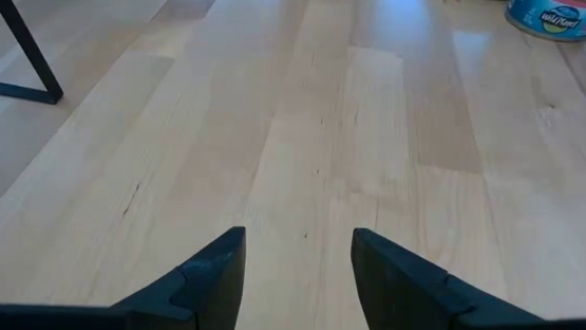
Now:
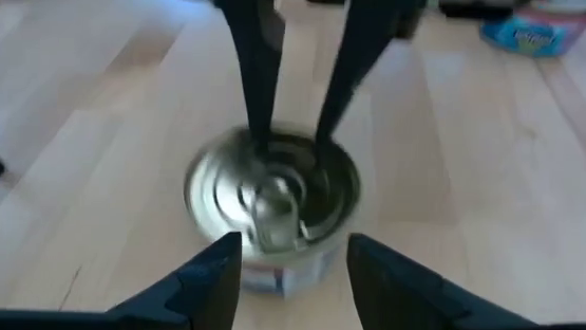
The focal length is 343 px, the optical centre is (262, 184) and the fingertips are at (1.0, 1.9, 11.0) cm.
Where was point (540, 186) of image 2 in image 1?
[557, 149]
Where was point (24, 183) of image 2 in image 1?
[81, 110]
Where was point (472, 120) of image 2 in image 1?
[497, 90]
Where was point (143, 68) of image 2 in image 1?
[185, 22]
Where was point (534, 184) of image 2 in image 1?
[553, 147]
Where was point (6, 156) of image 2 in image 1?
[63, 85]
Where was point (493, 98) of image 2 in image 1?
[517, 73]
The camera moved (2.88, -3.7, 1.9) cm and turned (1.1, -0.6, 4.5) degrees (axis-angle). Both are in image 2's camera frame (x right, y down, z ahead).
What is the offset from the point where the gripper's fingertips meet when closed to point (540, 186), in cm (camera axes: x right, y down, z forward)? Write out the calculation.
Same point in image 1: (557, 149)
Lens distortion: small
Corrected for the turn = (557, 149) rotated by (-1.1, 0.6, -4.5) degrees = (559, 132)
Parallax in y = 132 − 186 = -54 px
Pixels from centre = 132 − 184 = -52 px
Depth = (focal length × move down − pixels from centre × move ahead) / parallax = (343 × (-3.7) − (-52) × 1.9) / (-54) = (-1269.1 − (-98.8)) / (-54) = -1170.3 / (-54) = 21.7 cm
Right of the camera ≈ 17.8 cm
Down from the camera ≈ 0.1 cm
Offset = (right, down, depth) − fingertips = (17.8, 0.1, 21.7) − (1.0, 1.9, 11.0) = (16.8, -1.8, 10.7) cm
Would the fingertips close on that exact spot? no
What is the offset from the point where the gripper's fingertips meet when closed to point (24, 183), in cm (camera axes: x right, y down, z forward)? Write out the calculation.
Same point in image 1: (81, 110)
Lens distortion: small
Corrected for the turn = (81, 110) rotated by (-1.1, 0.6, -4.5) degrees = (81, 131)
Parallax in x = 81 − 24 = 57 px
Pixels from centre = 81 − 262 = -181 px
Depth = (focal length × move right − pixels from centre × move ahead) / parallax = (343 × 2.88 − (-181) × 1.9) / 57 = (987.84 − (-343.9)) / 57 = 1331.74 / 57 = 23.4 cm
Right of the camera ≈ -16.5 cm
Down from the camera ≈ -0.1 cm
Offset = (right, down, depth) − fingertips = (-16.5, -0.1, 23.4) − (1.0, 1.9, 11.0) = (-17.5, -2.0, 12.4) cm
Would the fingertips close on that exact spot? no
